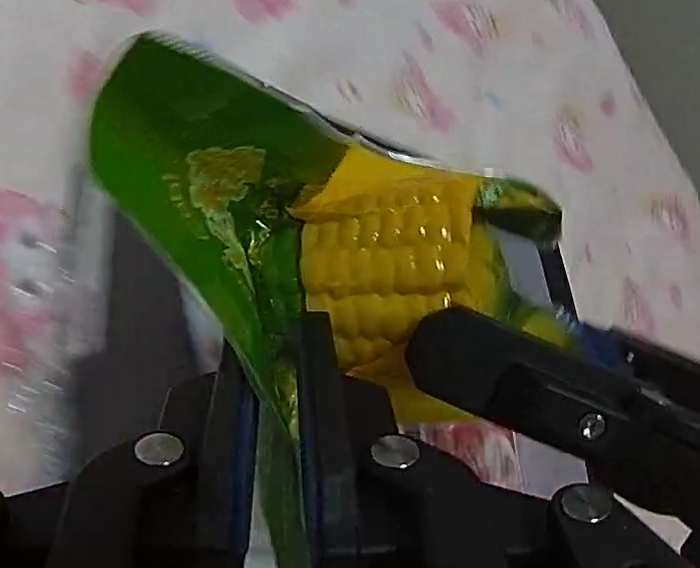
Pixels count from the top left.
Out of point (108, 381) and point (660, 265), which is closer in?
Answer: Point (108, 381)
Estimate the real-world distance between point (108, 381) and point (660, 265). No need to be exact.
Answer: Approx. 65 cm
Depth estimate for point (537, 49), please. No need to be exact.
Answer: Approx. 67 cm
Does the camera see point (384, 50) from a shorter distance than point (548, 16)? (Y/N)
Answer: Y
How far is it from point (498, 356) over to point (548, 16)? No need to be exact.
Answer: Approx. 72 cm
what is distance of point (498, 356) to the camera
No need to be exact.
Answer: Approx. 11 cm
